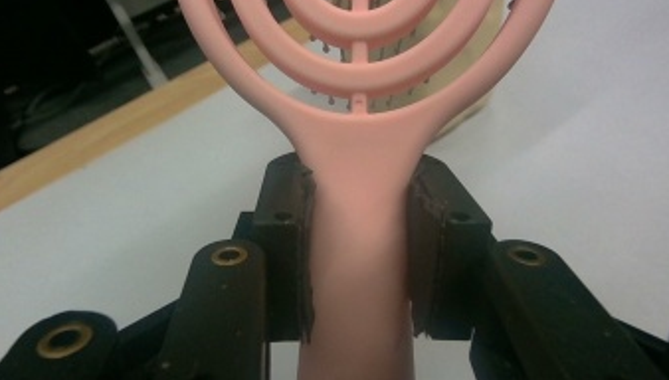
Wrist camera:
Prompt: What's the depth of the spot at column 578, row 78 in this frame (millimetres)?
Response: 312 millimetres

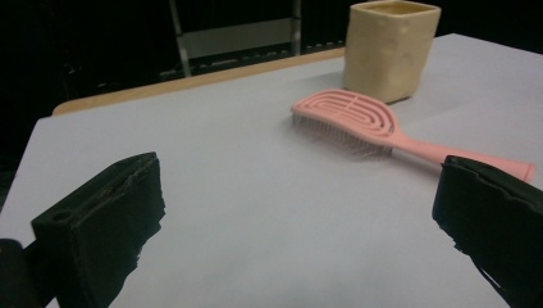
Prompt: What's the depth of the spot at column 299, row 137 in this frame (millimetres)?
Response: 314 millimetres

